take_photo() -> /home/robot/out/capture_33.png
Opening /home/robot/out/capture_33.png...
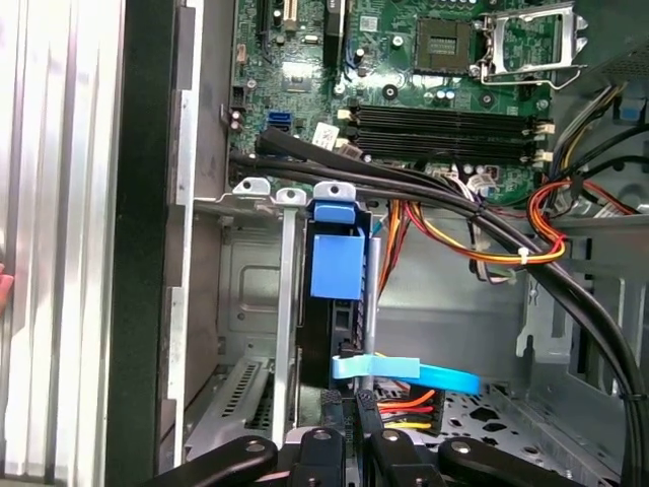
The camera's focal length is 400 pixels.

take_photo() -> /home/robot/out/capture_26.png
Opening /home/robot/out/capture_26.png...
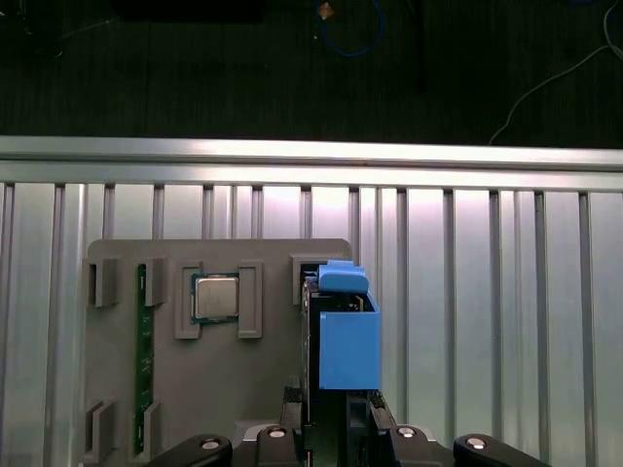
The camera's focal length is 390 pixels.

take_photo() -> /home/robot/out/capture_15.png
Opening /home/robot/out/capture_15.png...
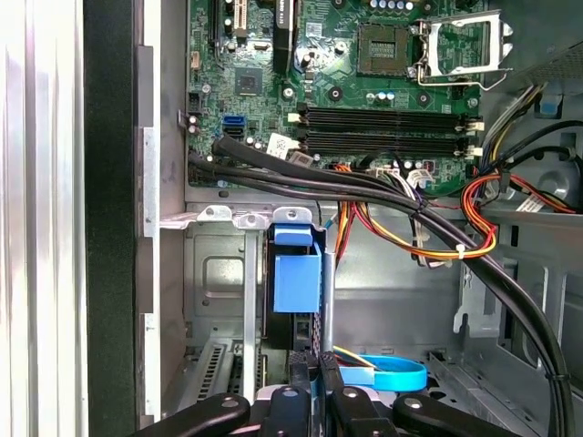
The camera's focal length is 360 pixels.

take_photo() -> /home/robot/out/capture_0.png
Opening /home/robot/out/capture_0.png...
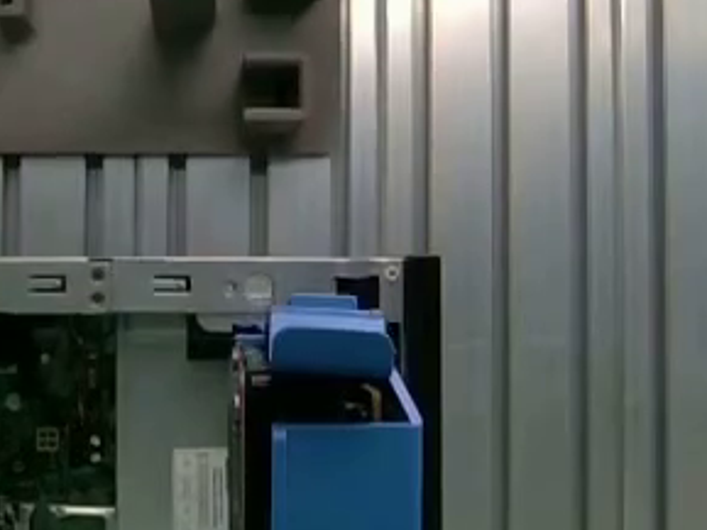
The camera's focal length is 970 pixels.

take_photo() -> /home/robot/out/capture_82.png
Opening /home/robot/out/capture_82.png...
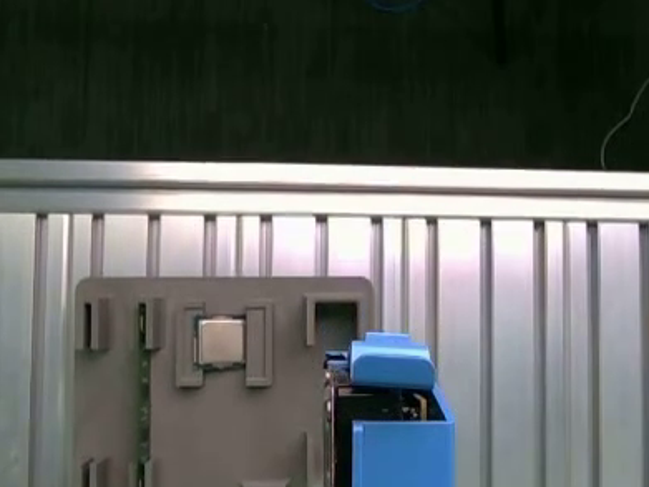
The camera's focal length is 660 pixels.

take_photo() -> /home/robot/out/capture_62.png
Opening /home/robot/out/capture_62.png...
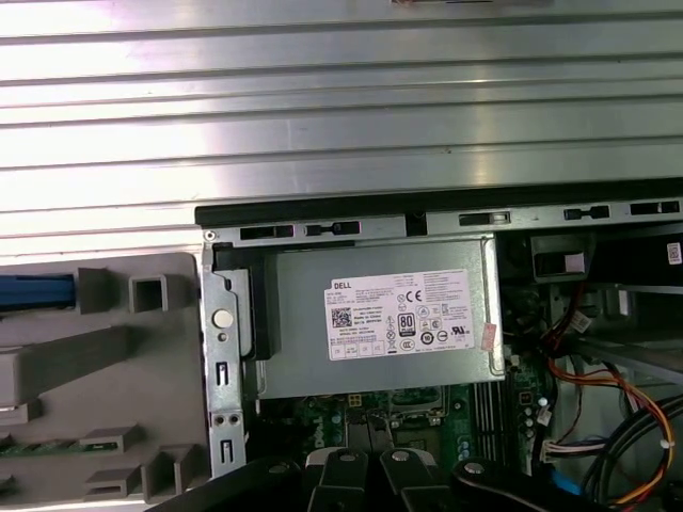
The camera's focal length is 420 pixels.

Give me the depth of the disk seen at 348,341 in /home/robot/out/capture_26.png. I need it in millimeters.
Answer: 126
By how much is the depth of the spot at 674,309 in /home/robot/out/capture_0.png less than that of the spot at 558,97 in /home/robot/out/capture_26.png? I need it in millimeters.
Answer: 709
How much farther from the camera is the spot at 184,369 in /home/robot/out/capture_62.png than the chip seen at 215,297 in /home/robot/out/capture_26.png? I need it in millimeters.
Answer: 79
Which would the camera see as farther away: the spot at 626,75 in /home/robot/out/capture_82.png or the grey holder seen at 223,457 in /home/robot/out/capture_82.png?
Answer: spot at 626,75 in /home/robot/out/capture_82.png
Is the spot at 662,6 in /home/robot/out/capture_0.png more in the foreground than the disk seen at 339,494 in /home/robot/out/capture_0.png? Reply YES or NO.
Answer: NO.
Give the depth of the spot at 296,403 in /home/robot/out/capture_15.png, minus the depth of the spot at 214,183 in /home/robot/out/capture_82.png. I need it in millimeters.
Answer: -370
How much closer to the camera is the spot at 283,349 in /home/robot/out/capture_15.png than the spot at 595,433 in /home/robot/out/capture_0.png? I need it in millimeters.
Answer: 318
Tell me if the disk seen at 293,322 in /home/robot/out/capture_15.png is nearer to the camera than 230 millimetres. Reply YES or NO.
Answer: YES.
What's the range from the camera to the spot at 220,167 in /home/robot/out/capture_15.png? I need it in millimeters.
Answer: 242
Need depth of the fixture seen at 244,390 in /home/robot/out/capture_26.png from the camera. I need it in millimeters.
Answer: 296
